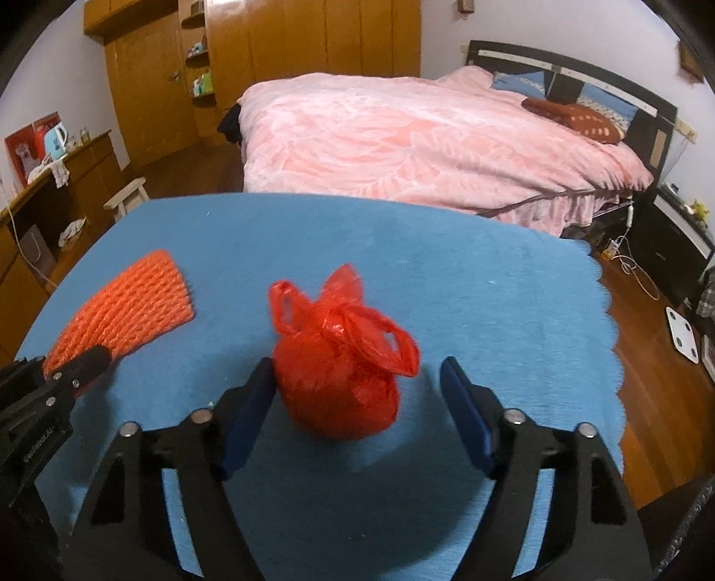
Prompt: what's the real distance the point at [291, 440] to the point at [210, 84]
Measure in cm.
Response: 308.5 cm

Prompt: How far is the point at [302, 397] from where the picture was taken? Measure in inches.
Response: 3.7 in

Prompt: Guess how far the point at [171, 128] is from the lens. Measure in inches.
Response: 87.5 in

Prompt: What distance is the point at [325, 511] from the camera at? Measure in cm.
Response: 8.9 cm

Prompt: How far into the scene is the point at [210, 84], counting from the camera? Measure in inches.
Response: 72.4 in

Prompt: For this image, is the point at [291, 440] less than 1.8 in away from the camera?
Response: no

